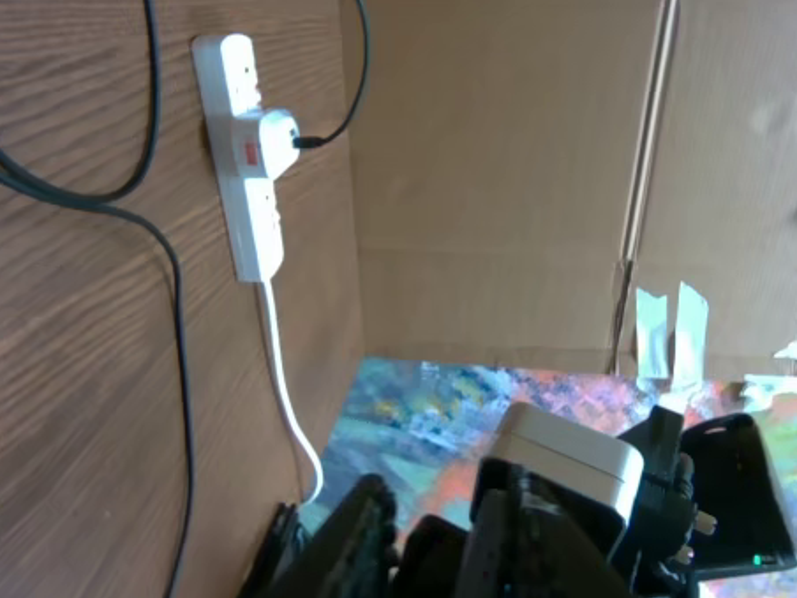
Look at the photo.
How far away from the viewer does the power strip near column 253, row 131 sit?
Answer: Approximately 436 millimeters.
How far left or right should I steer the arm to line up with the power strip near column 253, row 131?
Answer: Left: 155 millimeters.
